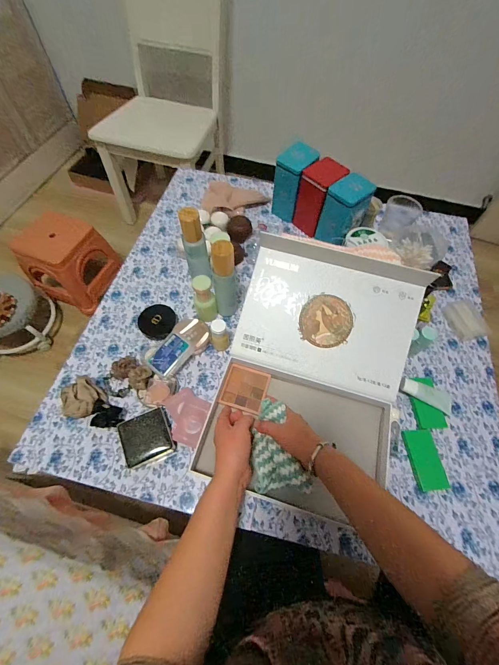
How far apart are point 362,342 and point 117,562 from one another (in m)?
0.551

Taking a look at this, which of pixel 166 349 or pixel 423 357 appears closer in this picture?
pixel 166 349

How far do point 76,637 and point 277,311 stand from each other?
55.9cm

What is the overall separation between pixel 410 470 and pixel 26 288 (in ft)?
4.074

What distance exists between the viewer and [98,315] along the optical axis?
1.939 feet

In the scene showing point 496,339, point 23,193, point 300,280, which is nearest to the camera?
point 300,280

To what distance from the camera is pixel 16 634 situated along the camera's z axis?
40.2cm

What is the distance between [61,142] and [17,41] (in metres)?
0.393

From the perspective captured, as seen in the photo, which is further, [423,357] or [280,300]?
[423,357]

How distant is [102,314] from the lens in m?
0.593

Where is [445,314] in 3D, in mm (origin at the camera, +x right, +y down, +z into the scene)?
(413, -38, 621)

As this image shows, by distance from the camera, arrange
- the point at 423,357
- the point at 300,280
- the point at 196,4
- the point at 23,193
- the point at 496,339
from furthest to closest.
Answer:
the point at 23,193
the point at 496,339
the point at 196,4
the point at 423,357
the point at 300,280

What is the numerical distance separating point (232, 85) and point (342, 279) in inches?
53.02

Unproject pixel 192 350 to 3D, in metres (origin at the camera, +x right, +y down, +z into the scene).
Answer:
(-0.107, 0.034, 0.550)

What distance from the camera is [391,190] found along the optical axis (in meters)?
1.684

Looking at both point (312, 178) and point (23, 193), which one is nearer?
point (312, 178)

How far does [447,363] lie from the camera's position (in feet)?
1.880

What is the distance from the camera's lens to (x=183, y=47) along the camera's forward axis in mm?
1166

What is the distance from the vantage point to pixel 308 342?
503 millimetres

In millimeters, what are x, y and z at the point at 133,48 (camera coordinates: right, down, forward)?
(-492, -1201, 1246)

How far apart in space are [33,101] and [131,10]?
2.288 ft

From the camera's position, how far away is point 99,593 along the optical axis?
0.440m

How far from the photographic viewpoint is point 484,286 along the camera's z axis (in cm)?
147.5
